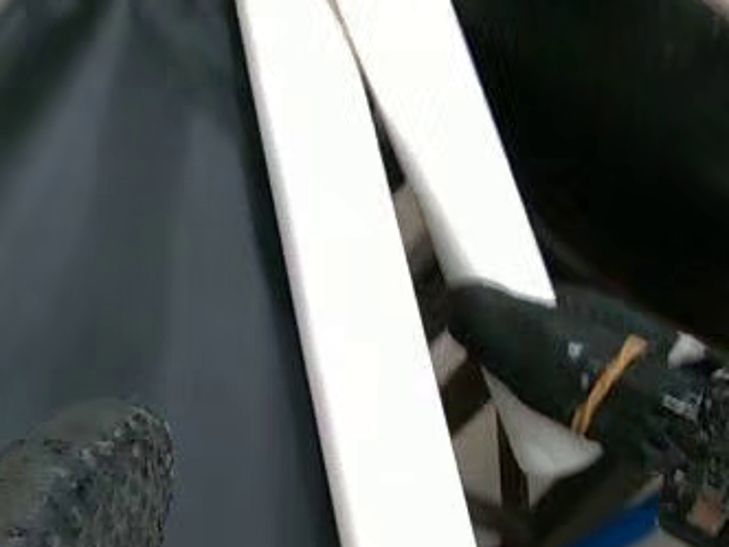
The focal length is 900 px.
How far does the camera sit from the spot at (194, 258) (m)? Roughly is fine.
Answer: I'd estimate 0.23 metres.
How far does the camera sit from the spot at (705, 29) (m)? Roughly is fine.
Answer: I'd estimate 0.29 metres.
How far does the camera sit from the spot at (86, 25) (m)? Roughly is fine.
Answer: I'd estimate 0.27 metres.
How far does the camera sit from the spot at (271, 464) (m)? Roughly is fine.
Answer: I'd estimate 0.20 metres.
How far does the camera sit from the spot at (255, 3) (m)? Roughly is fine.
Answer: I'd estimate 0.28 metres.
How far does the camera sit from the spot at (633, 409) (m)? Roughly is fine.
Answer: I'd estimate 0.22 metres.
